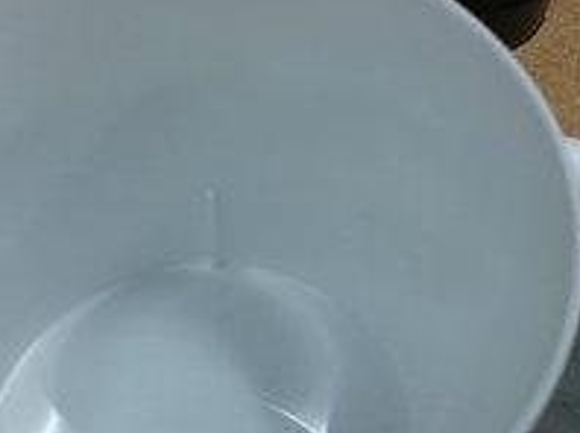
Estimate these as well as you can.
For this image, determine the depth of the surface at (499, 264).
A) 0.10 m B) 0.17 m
A
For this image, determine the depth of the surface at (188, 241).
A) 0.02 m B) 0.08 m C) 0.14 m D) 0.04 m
C
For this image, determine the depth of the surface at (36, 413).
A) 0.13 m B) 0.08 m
A
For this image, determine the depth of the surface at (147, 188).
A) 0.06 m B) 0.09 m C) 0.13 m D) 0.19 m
C
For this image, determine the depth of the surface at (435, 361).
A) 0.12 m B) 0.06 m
A
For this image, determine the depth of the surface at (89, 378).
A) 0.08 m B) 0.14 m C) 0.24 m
B
